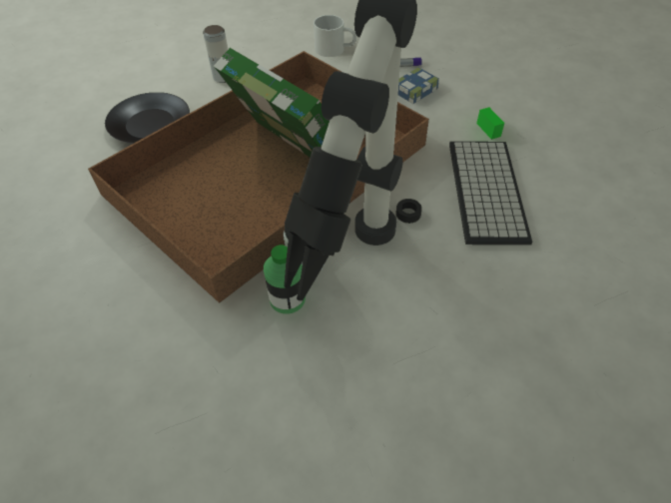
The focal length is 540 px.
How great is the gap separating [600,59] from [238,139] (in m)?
1.01

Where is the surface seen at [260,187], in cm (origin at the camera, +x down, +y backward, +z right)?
(-13.8, -117.2, -16.1)

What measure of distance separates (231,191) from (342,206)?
515 millimetres

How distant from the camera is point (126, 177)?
118.6 cm

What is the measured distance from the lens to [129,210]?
106.4 cm

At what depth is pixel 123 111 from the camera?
4.362ft

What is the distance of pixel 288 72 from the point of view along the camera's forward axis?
1370 millimetres

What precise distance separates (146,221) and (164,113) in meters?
0.43

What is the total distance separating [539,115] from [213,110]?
78.4 cm

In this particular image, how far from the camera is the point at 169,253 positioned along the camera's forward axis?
104.1 cm

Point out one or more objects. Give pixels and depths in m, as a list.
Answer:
- can (215, 47): 1.338 m
- box (275, 102): 1.043 m
- bottle (276, 280): 0.899 m

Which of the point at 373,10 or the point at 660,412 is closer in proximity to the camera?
the point at 373,10

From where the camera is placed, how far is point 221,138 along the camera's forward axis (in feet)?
4.19

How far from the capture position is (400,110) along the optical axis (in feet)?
4.06

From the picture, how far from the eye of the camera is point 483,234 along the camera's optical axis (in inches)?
41.66

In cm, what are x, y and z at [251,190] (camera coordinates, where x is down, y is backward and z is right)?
(-13.1, -116.7, -18.0)

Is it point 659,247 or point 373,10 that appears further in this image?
point 659,247
